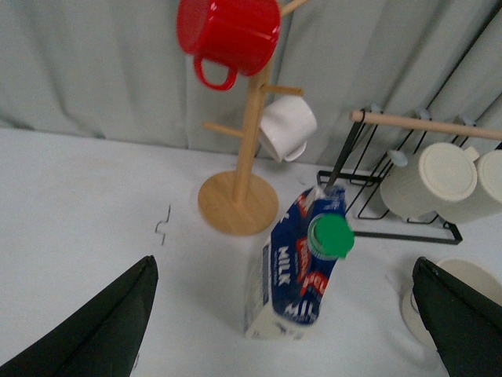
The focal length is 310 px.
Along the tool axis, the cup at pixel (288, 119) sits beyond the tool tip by 308 mm.
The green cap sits 126 mm from the gripper's fingertips.
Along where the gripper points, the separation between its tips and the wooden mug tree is 330 mm.
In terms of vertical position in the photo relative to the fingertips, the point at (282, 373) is further down.
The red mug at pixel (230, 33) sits 220 mm from the gripper's fingertips.
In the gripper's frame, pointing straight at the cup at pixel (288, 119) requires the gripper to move down.
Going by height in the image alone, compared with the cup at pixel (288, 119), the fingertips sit lower.
